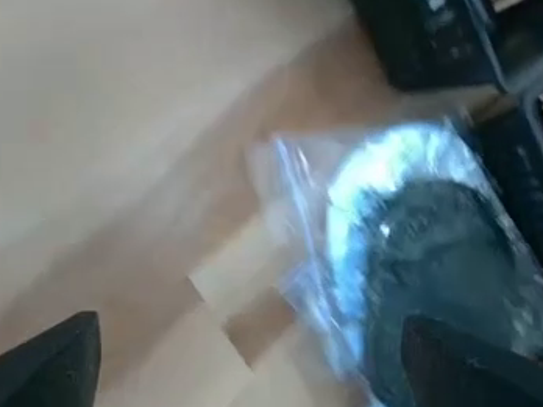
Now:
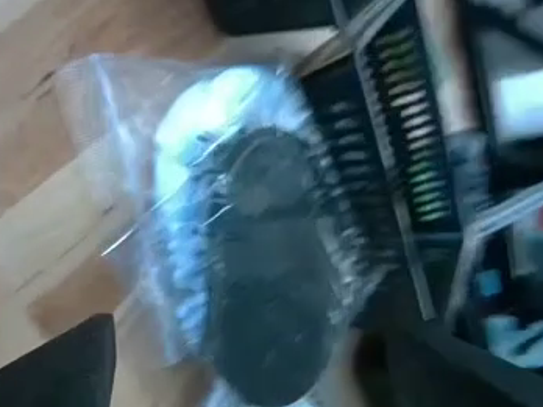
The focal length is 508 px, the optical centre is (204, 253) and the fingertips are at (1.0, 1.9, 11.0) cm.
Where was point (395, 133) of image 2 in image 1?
out of view
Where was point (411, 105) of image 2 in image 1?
out of view
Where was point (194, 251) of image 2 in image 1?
[355, 286]
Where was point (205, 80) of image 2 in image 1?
[371, 144]
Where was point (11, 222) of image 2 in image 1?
[216, 262]
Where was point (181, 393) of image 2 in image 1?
[345, 403]
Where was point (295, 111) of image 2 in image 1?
[463, 161]
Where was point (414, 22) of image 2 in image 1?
out of view
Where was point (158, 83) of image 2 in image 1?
[328, 152]
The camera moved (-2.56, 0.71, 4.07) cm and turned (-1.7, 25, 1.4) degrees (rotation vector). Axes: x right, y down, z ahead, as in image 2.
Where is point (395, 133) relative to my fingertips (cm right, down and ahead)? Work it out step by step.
Match in image 1: out of view, so can't triangulate
Depth ≈ 29.4 cm
Right of the camera = (x - centre x) · depth / focal length = (395 - 204) · 29.4 / 508 = 11.1 cm
Down from the camera = (y - centre y) · depth / focal length = (133 - 253) · 29.4 / 508 = -6.9 cm
From the fingertips = (right, down, depth) - fingertips = (11.1, -6.9, 29.4) - (1.0, 1.9, 11.0) = (10.1, -8.8, 18.4) cm
Between the fingers? no
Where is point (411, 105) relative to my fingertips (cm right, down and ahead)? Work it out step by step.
Match in image 1: out of view, so can't triangulate
Depth ≈ 28.3 cm
Right of the camera ≈ 11.6 cm
Down from the camera ≈ -8.4 cm
From the fingertips = (right, down, depth) - fingertips = (11.6, -8.4, 28.3) - (1.0, 1.9, 11.0) = (10.6, -10.3, 17.3) cm
Between the fingers? no
